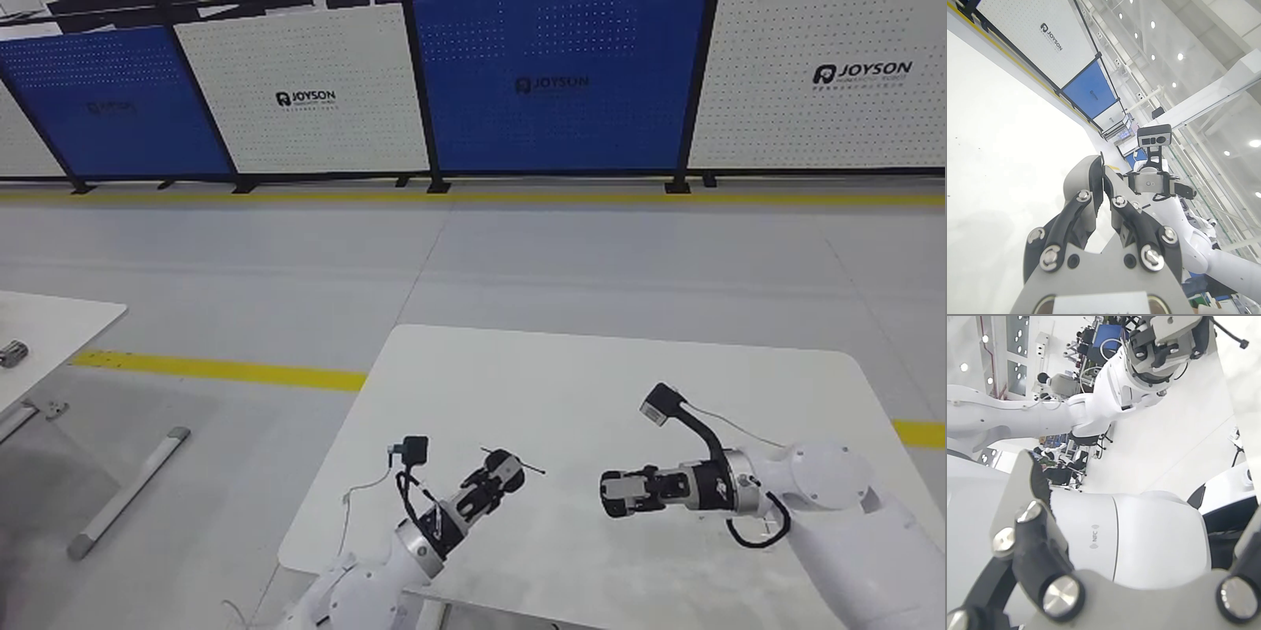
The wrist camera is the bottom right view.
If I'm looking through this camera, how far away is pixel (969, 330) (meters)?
5.451 meters.
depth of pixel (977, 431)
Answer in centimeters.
I'd say 52.6 centimeters.
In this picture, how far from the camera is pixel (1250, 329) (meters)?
0.303 meters, roughly.
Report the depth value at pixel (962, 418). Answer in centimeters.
50.1 centimeters from the camera.
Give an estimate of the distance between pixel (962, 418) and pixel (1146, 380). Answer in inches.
Estimated: 15.0 inches.
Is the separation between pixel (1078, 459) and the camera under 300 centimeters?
No.
